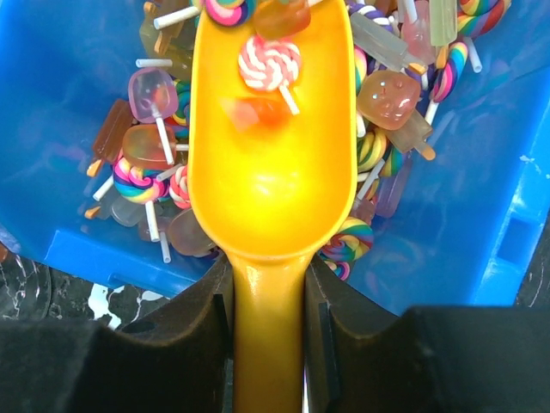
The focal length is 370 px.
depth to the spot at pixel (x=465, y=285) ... 99 mm
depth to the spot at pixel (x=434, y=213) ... 128 mm
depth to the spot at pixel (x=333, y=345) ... 72 mm
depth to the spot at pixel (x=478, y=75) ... 130 mm
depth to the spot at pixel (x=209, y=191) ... 135 mm
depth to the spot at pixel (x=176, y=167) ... 146 mm
